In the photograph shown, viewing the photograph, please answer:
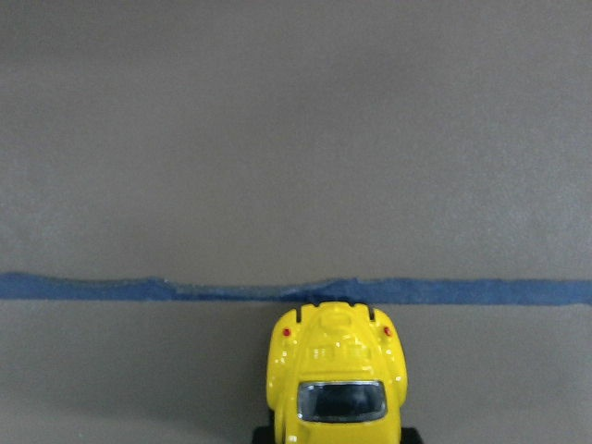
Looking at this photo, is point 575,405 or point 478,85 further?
point 575,405

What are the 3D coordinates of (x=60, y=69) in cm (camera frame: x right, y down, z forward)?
(-7.6, -4.9, 13.8)

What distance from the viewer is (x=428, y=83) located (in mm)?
141

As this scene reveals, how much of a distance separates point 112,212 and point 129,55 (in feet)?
0.17

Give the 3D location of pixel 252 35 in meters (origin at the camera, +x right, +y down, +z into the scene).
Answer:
(-0.014, -0.059, 0.137)

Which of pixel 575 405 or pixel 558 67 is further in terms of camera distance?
pixel 575 405

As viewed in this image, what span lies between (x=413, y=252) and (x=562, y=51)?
8.2cm

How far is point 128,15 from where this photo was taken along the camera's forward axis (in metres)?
0.14

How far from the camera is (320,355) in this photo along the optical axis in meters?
0.13

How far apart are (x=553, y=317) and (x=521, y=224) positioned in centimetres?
3.9

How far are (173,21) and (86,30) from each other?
0.091 ft

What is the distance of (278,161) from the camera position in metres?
0.14

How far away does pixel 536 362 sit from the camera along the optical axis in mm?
162

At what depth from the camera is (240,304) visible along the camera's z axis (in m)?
0.15

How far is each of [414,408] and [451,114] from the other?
0.11 meters

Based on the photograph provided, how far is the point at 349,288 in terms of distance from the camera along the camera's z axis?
0.15m

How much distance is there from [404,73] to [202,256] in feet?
0.30

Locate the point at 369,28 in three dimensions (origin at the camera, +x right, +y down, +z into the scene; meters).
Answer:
(0.023, -0.062, 0.137)

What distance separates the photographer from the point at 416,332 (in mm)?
159

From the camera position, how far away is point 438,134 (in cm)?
14.5
